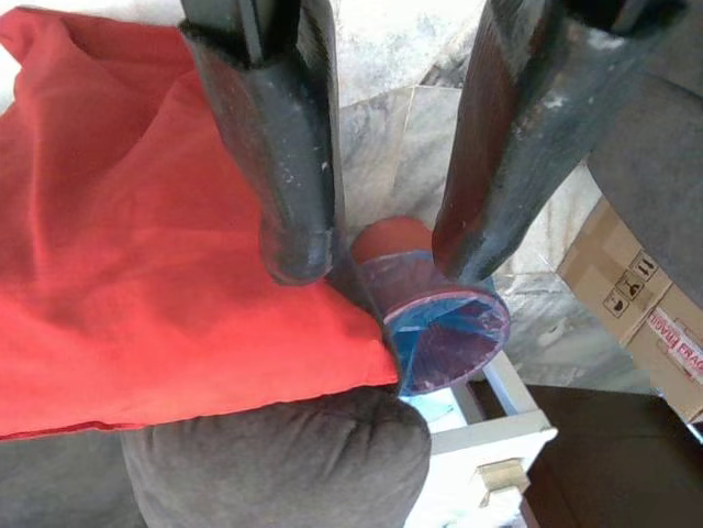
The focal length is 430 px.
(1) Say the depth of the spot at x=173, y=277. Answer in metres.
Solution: 0.279 metres
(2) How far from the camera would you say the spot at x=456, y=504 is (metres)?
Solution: 1.040 metres
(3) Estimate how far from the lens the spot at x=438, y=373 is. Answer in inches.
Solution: 32.6 inches
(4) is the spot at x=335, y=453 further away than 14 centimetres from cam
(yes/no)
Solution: Yes
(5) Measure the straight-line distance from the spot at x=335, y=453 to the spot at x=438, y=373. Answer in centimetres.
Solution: 53.5 centimetres
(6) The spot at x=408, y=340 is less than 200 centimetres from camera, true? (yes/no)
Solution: Yes
